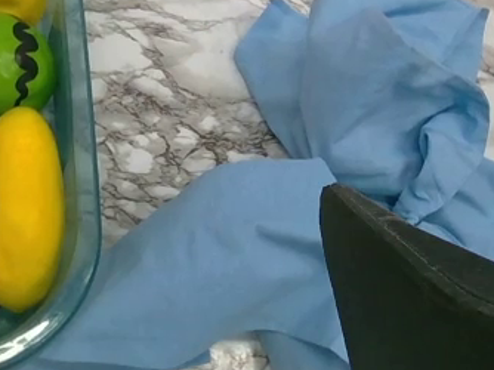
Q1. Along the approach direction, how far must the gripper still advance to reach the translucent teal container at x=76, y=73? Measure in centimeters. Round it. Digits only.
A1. 19

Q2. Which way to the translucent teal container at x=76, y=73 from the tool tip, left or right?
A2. left

